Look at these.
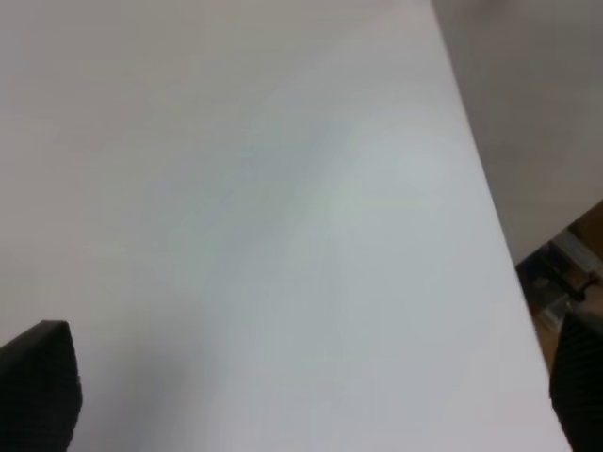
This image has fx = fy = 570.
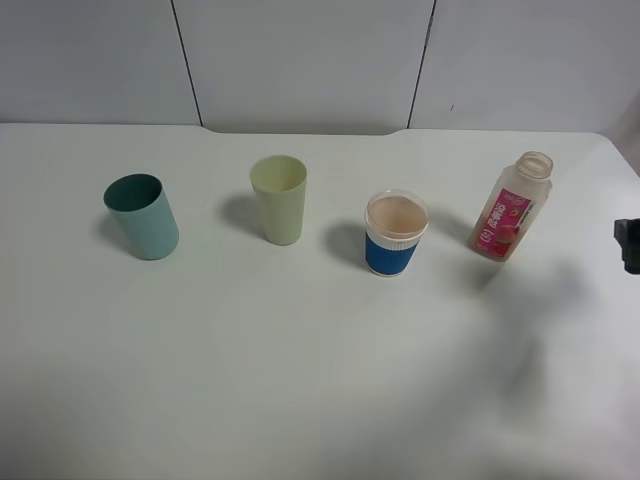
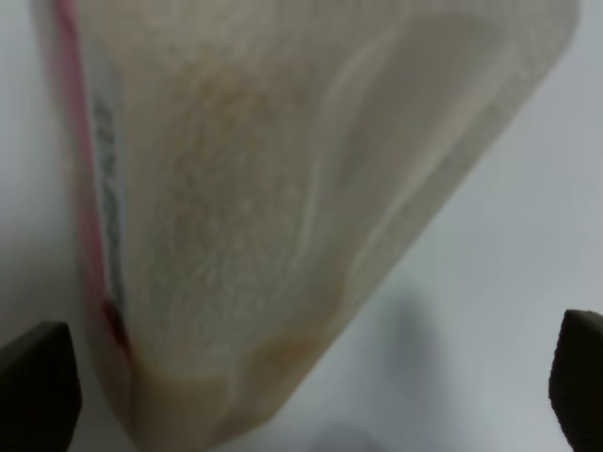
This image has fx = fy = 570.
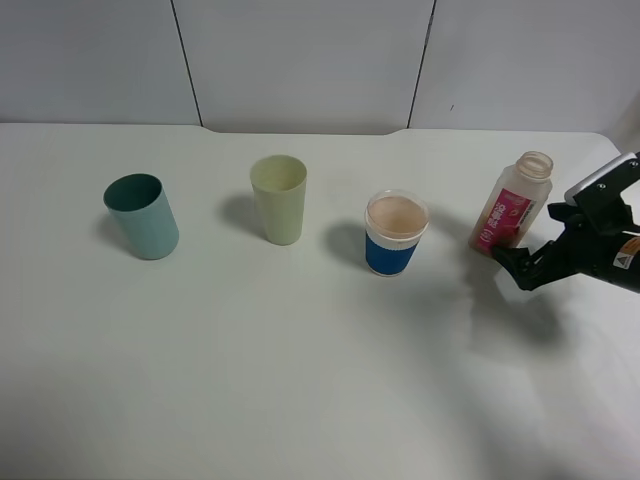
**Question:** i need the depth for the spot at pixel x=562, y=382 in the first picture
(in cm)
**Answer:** As far as I can tell, the spot at pixel x=562, y=382 in the first picture is 12cm from the camera.

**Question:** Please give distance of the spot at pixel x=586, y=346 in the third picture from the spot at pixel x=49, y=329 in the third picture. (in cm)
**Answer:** The segment joining the spot at pixel x=586, y=346 in the third picture and the spot at pixel x=49, y=329 in the third picture has a length of 10cm.

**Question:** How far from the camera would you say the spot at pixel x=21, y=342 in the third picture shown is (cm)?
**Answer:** Measured from the camera, the spot at pixel x=21, y=342 in the third picture shown is 10cm away.

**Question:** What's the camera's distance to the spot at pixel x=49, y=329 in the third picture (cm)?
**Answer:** The distance between the lens and the spot at pixel x=49, y=329 in the third picture is 11cm.

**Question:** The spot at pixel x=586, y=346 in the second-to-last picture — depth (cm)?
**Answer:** The spot at pixel x=586, y=346 in the second-to-last picture sits 11cm from the camera.

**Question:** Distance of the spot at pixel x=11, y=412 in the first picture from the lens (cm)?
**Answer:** The estimated depth of the spot at pixel x=11, y=412 in the first picture from the camera is 9cm.

